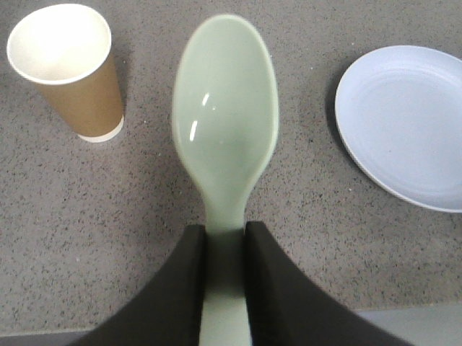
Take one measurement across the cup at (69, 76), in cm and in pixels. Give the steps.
Actual span ≈ 7.9 cm
Opposite edges: (46, 99), (110, 37)
Span in pixels = sqrt((110 - 46)^2 + (99 - 37)^2) = 89 px
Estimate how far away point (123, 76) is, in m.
0.453
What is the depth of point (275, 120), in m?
0.139
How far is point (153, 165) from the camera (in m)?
0.400
